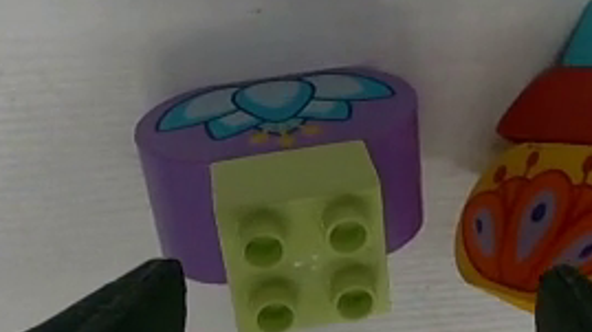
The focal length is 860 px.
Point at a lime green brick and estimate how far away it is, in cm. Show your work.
Pixel: (298, 214)
Edges: (288, 149), (317, 323)
Apparent span = sqrt((317 - 288)^2 + (323 - 149)^2) = 176 px
True span ≈ 3.5 cm
Depth = focal length * true span / apparent span = 860 * 3.5 / 176 = 17.1 cm
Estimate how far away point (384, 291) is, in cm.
17.4
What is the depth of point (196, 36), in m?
0.199
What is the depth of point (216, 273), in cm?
18.3
